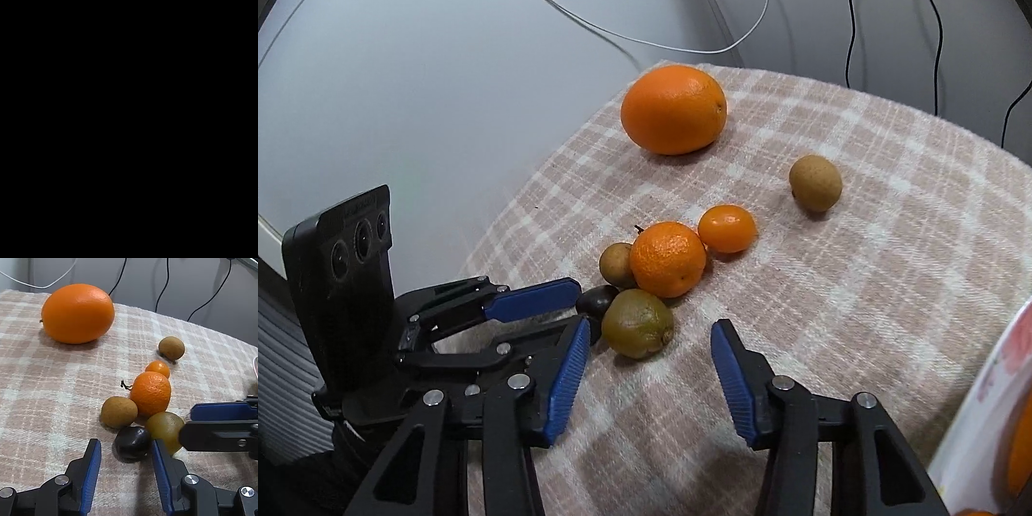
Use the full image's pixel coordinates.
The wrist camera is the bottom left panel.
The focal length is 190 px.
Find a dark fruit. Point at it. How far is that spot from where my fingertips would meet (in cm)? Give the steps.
Where the fingertips would meet: at (126, 444), depth ≈ 13.1 cm
Dark fruit: at (132, 443), depth ≈ 12.1 cm
Ahead = object depth − fingertip depth = 12.1 − 13.1 = -1.0 cm
Right of the fingertips ≈ 0.4 cm
Down from the fingertips ≈ -0.4 cm
Distance = √(ahead² + right² + down²) = √((-1.0)² + 0.4² + (-0.4)²) = 1.1 cm
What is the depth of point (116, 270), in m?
0.380
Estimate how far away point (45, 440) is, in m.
0.120
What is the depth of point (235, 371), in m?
0.254
